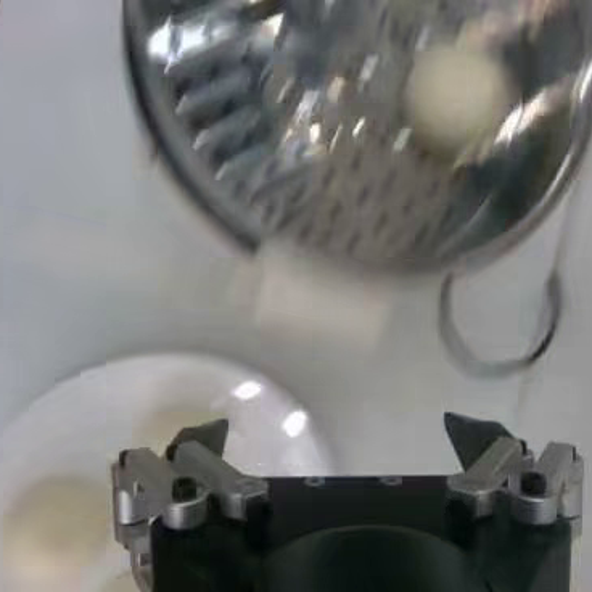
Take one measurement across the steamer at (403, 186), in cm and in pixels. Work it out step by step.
Physical size ≈ 23.8 cm
Edge pixels: (184, 186), (567, 186)
Apparent size = 567 - 184 = 383 px
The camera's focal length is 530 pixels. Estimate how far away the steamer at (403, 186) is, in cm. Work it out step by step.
Distance from the camera = focal length · physical size / apparent size = 530 · 23.8 / 383 = 32.9 cm
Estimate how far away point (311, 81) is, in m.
0.351
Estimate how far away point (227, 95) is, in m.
0.331
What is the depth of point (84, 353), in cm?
44.1
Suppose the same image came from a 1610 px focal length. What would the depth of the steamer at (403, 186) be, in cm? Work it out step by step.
Distance from the camera = focal length · physical size / apparent size = 1610 · 23.8 / 383 = 100.0 cm
